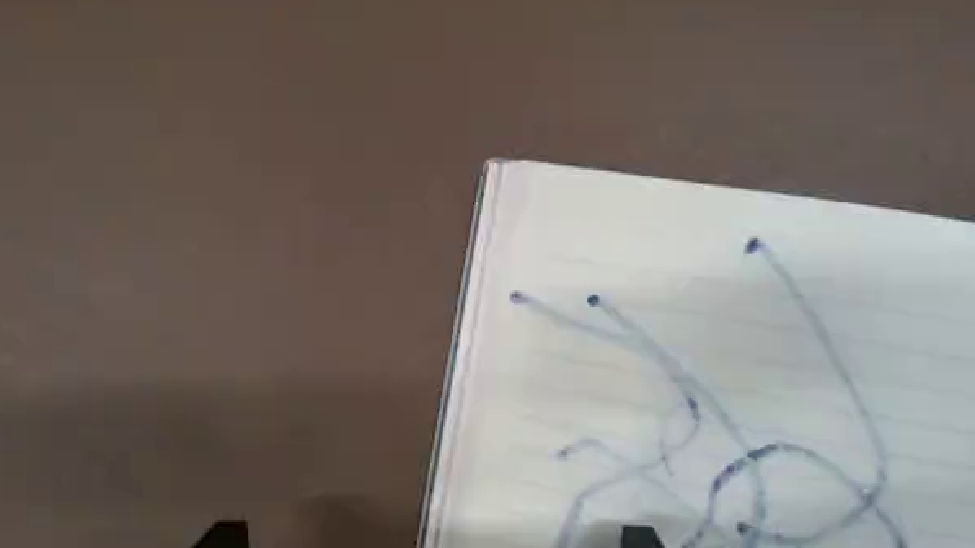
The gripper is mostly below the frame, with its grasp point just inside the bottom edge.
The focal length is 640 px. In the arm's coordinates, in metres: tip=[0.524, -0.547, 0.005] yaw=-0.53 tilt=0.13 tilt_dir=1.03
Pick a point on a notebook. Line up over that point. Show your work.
Notebook: at (742, 372)
Going straight down, the gripper lands at: (439, 531)
Offset right in the picture ≈ 0.073 m
Offset up in the picture ≈ 0.040 m
Picture right, in the arm's axes = (cos(yaw), sin(yaw)) = (cos(-0.53), sin(-0.53)) = (0.863, -0.506)
Picture up, in the arm's axes = (-sin(yaw), cos(yaw)) = (0.506, 0.863)
Move = offset right * picture right + offset up * picture up = 0.073 * (0.863, -0.506) + 0.040 * (0.506, 0.863) = (0.083, -0.002) m
Target = tip + move = (0.524, -0.547) + (0.083, -0.002) = (0.607, -0.549) m
Length of the move = sqrt(0.083^2 + (-0.002)^2) = 0.083 m
Lined up before the move (within 0.02 m)? 0.083 >= 0.02, so no
